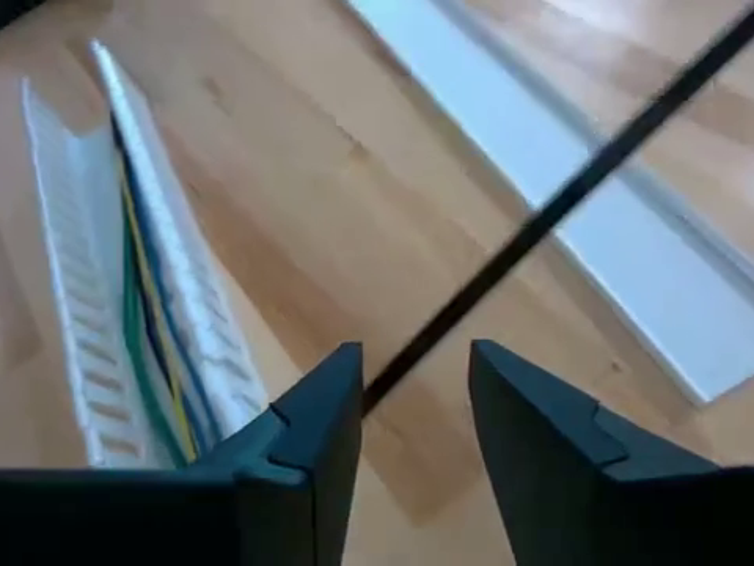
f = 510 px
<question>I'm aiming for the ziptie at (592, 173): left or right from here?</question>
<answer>right</answer>
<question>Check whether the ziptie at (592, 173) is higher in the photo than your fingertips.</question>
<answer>yes</answer>
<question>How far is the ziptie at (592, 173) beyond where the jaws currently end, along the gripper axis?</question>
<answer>0.135 m</answer>
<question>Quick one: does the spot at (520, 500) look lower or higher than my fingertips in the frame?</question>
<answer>lower</answer>
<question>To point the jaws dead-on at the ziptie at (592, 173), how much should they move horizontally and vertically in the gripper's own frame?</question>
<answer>0.082 m to the right, then 0.022 m up</answer>
